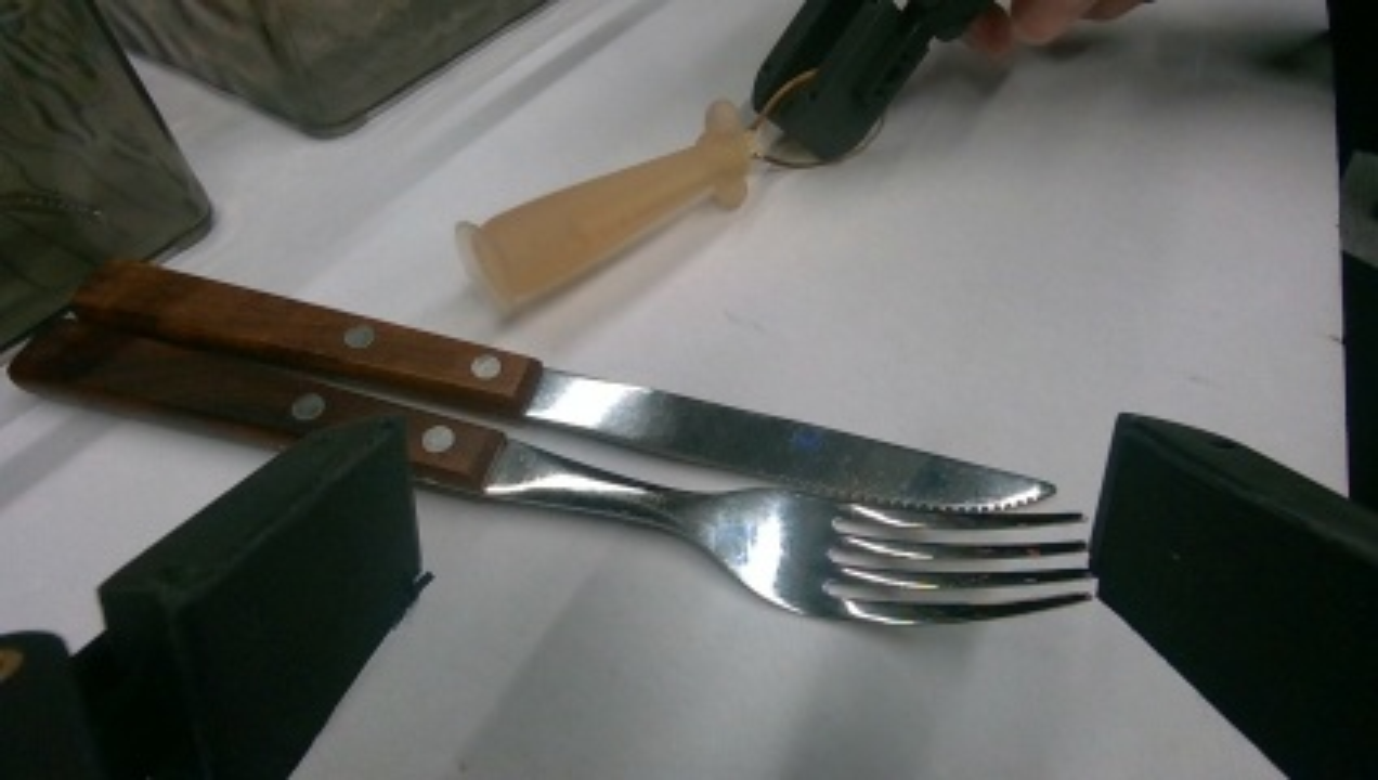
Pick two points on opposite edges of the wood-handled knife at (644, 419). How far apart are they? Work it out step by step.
Actual size ≈ 19.4 cm
Edge pixels: (86, 285), (1012, 508)
Size in the image = √((1012 - 86)² + (508 - 285)²) = 952 px
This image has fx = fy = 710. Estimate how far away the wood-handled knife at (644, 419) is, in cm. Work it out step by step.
Depth = focal length · actual size / size in the image = 710 · 19.4 / 952 = 14.5 cm
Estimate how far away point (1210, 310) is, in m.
0.179
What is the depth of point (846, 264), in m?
0.180
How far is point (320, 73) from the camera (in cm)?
18.4
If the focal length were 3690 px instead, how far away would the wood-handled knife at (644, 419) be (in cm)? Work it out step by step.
Depth = focal length · actual size / size in the image = 3690 · 19.4 / 952 = 75.2 cm
